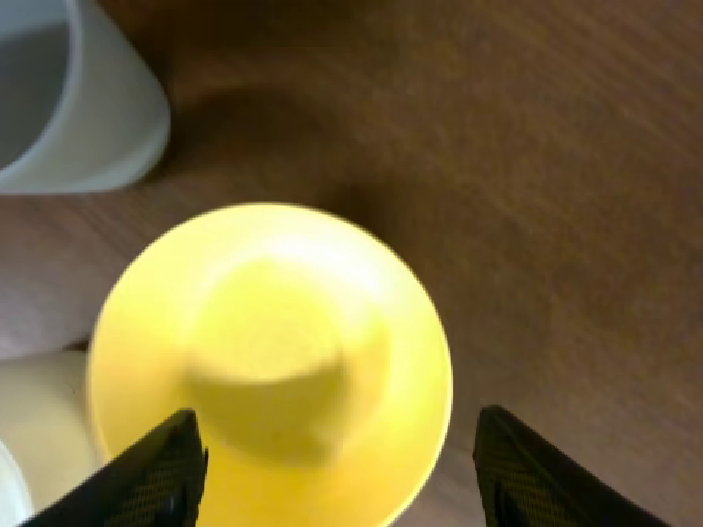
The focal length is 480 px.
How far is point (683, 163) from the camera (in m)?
0.193
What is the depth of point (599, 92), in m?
0.194
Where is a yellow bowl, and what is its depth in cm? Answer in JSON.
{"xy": [270, 328], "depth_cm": 20.1}
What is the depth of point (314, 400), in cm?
20.1
